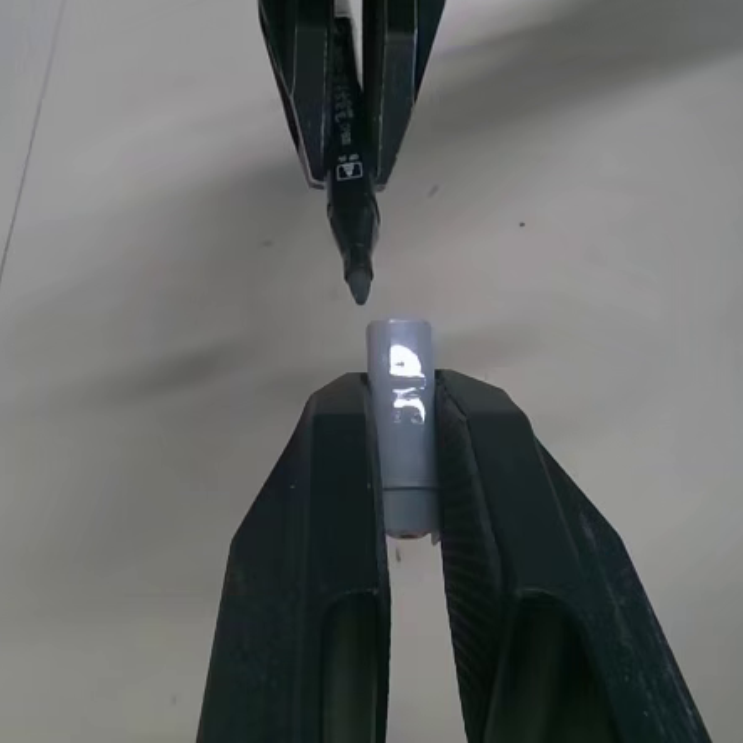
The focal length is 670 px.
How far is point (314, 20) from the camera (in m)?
0.122
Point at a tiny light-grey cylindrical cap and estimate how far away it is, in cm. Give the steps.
Position in the image: (401, 415)
Opposite edges: (398, 319), (409, 536)
Size in pixels = sqrt((409 - 398)^2 + (536 - 319)^2) = 217 px
Physical size ≈ 3.1 cm
Distance = focal length * physical size / size in pixels = 670 * 3.1 / 217 = 9.6 cm
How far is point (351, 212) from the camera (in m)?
0.123
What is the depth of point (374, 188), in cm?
12.9
